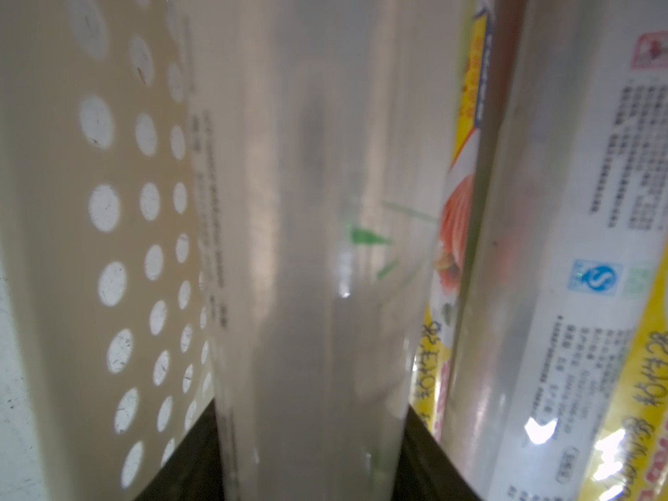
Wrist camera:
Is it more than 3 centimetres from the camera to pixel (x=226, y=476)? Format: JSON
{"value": true}

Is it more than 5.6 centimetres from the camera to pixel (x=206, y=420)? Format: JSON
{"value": true}

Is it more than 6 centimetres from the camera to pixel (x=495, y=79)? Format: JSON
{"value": true}

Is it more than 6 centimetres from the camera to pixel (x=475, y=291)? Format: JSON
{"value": true}

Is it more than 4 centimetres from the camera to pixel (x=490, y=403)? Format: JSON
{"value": true}

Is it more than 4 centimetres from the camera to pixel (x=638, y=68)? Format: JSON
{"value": true}

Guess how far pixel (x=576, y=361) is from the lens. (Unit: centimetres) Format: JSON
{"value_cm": 9.1}

